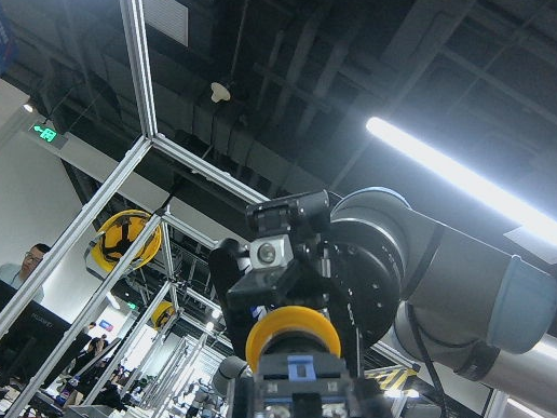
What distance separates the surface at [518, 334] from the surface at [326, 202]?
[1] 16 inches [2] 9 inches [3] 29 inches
[2] 9 inches

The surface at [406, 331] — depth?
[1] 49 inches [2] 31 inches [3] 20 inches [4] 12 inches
[3] 20 inches

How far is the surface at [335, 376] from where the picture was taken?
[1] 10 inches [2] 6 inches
[2] 6 inches

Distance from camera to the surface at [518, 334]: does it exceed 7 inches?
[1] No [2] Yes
[2] Yes

